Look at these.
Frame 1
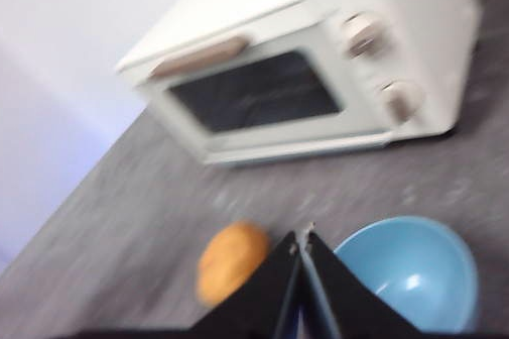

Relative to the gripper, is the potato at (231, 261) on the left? Yes.
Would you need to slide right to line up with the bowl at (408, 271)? Yes.
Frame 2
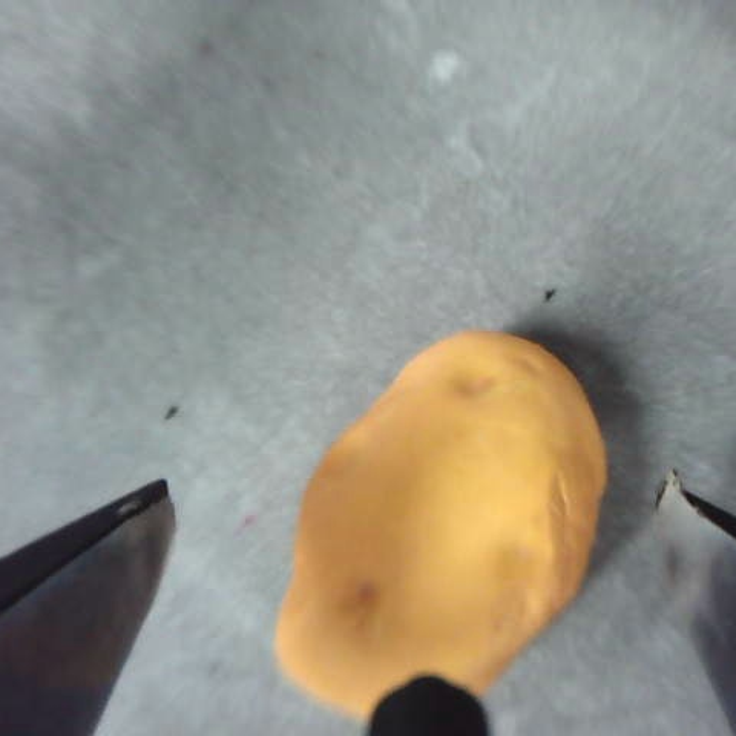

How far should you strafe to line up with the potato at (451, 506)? 0.007 meters right.
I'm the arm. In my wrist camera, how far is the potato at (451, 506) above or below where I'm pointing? 0.005 meters down.
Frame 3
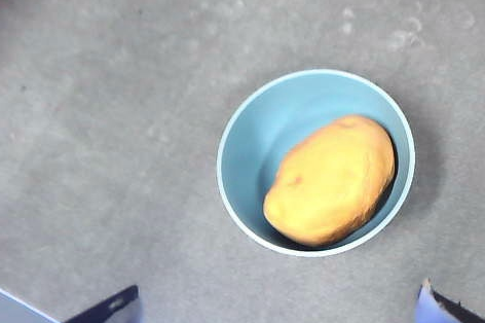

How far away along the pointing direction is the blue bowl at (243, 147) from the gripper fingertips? 0.190 meters.
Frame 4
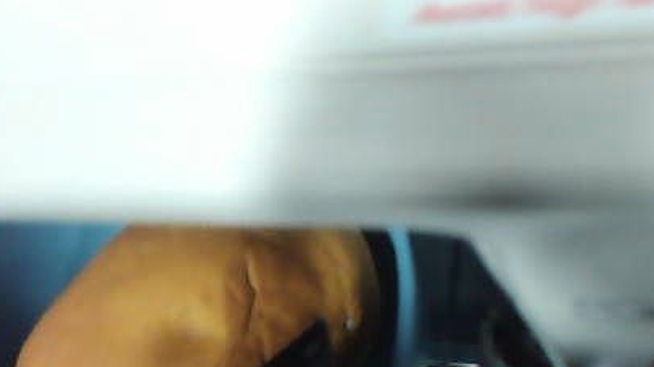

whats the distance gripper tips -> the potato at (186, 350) 0.039 meters.
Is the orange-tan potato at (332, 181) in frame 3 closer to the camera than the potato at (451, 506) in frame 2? No.
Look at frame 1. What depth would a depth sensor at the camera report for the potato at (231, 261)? 0.436 meters.
